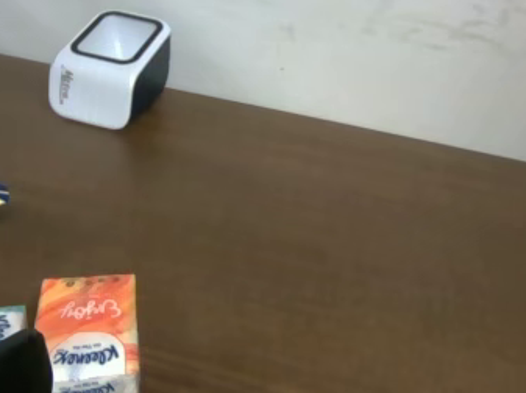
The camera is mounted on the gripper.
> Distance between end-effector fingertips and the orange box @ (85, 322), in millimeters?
206 mm
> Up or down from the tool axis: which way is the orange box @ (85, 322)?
down
